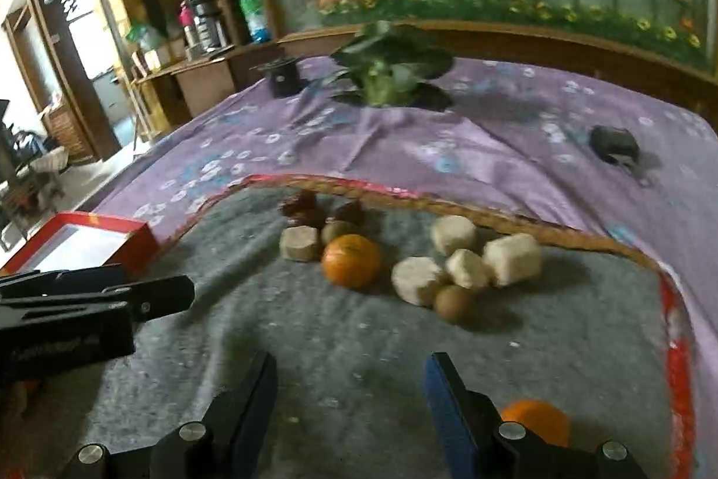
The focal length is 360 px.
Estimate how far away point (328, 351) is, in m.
0.200
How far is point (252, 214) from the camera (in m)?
0.307
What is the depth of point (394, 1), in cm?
108.3
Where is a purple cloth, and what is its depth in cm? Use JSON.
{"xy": [509, 149], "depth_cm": 28.4}
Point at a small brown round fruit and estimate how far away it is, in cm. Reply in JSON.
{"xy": [454, 302], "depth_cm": 18.8}
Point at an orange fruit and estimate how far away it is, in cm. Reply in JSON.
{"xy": [541, 418], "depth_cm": 12.2}
